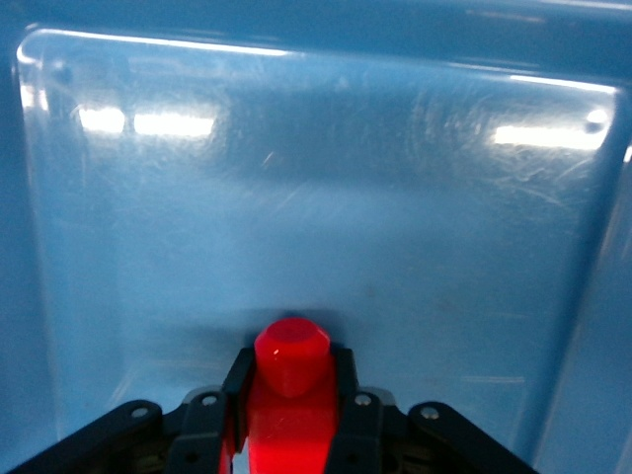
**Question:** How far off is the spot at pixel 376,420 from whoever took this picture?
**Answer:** 4 in

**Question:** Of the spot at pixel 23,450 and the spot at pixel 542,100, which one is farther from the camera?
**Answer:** the spot at pixel 23,450

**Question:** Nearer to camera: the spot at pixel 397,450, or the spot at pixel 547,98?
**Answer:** the spot at pixel 397,450

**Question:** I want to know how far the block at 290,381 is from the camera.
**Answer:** 5 in

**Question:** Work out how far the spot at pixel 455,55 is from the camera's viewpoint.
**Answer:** 5 in

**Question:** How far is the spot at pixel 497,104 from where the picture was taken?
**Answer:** 5 in

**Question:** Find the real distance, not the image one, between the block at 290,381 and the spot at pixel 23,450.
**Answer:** 5 in

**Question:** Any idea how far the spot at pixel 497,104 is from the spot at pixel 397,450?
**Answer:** 5 in

